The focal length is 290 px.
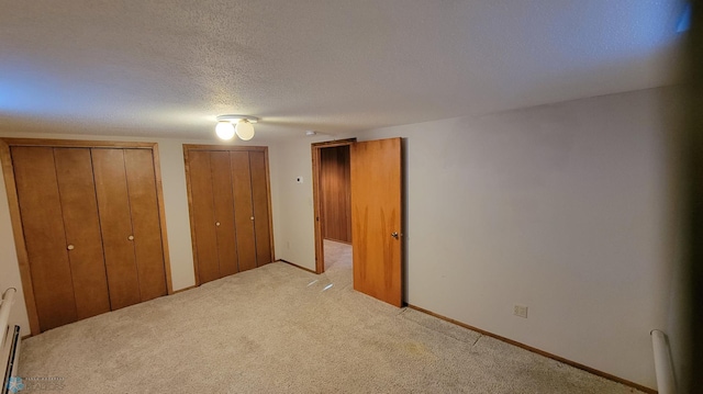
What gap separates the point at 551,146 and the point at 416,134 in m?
1.20

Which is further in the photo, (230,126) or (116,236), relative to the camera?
(116,236)

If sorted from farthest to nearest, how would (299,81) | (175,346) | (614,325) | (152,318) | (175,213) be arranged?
(175,213) > (152,318) > (175,346) > (614,325) > (299,81)

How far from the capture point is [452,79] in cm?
150

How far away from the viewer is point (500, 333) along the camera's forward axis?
2635 mm

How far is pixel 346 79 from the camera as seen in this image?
1436 mm

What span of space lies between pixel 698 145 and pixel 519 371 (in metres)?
2.62

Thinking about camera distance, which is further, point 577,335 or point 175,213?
point 175,213

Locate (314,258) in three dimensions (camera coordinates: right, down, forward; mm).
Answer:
(-567, 949, 4426)

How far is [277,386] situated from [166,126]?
2.50 meters

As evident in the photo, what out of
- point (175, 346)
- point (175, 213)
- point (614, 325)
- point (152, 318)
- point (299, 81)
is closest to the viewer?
point (299, 81)

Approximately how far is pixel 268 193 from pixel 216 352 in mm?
2658

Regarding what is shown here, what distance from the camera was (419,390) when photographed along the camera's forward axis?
208cm

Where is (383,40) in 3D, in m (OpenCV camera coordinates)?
(0.12, -0.56, 1.02)

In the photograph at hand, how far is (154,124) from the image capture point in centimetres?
260

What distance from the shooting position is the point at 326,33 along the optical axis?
965 millimetres

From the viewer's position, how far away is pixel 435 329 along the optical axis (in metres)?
2.82

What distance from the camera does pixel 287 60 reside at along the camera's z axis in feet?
3.87

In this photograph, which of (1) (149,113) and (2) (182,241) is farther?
(2) (182,241)

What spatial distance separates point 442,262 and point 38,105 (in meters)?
3.32

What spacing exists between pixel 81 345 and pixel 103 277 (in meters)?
0.83

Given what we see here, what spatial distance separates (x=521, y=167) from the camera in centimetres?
239

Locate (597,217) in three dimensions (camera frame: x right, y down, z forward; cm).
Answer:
(179, 15, 209)
